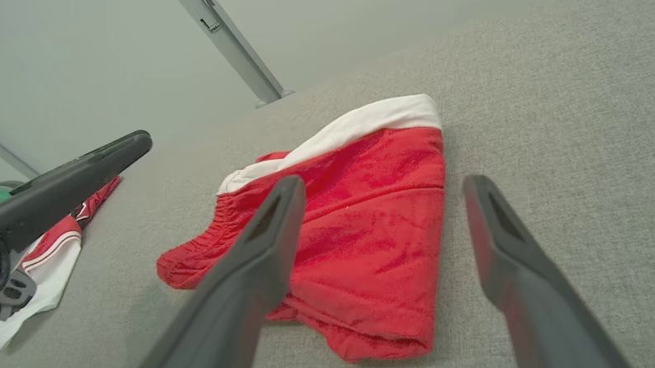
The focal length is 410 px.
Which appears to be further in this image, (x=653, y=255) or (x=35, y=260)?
(x=35, y=260)

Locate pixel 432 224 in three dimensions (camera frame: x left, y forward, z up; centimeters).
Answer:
(-5.4, 20.7, -2.1)

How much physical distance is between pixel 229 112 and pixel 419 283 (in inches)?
32.94

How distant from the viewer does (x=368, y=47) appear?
29.79 inches

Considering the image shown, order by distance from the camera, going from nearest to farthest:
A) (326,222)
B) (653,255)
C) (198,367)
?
(198,367), (653,255), (326,222)

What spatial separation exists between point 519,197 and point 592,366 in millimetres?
166

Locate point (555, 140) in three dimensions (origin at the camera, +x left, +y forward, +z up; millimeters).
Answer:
(-132, 222, 25)

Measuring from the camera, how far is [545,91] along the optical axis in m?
0.251

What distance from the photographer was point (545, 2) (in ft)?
1.081

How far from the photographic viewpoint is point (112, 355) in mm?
351

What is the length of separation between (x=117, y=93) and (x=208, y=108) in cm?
22.2

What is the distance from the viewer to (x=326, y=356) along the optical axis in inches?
8.89

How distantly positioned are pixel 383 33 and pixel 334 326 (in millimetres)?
635

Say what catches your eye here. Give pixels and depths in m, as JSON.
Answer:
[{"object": "red-and-white cloth", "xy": [50, 255], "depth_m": 0.523}, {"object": "garment", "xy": [369, 231], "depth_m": 0.214}]

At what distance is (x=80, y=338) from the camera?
401mm

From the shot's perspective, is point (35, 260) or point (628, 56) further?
point (35, 260)

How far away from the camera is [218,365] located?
66 millimetres

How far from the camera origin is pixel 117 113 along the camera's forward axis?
41.10 inches
